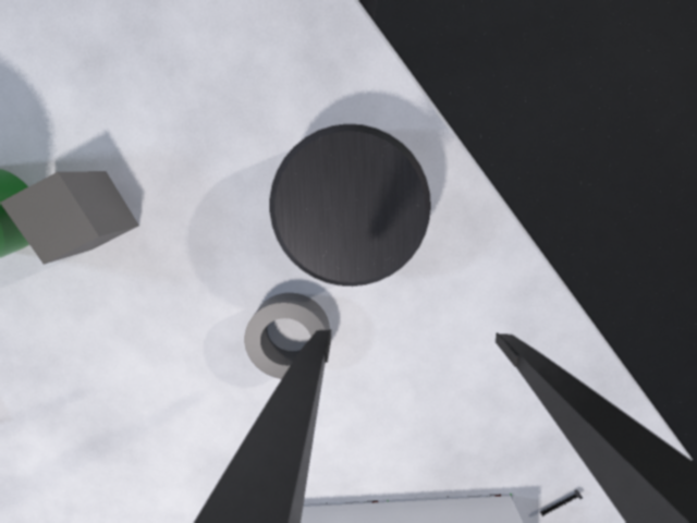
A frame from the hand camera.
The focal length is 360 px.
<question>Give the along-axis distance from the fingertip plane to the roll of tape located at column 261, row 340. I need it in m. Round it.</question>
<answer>0.07 m</answer>
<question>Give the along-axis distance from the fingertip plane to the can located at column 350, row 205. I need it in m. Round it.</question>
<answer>0.05 m</answer>
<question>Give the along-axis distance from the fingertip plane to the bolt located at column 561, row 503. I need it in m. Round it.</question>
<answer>0.09 m</answer>
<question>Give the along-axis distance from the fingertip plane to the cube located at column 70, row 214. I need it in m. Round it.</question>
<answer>0.05 m</answer>
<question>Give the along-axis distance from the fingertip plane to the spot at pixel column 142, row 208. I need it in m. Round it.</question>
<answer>0.09 m</answer>
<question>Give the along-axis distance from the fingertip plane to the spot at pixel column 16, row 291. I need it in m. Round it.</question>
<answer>0.09 m</answer>
